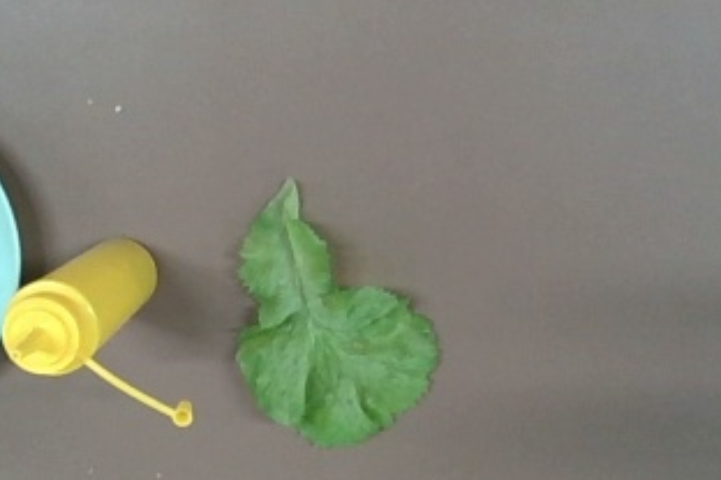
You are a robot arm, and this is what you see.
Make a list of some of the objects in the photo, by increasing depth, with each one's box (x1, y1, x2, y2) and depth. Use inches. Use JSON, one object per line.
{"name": "yellow squeeze bottle", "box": [2, 238, 194, 427], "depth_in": 16.5}
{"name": "green leaf", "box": [238, 180, 439, 445], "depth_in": 22.2}

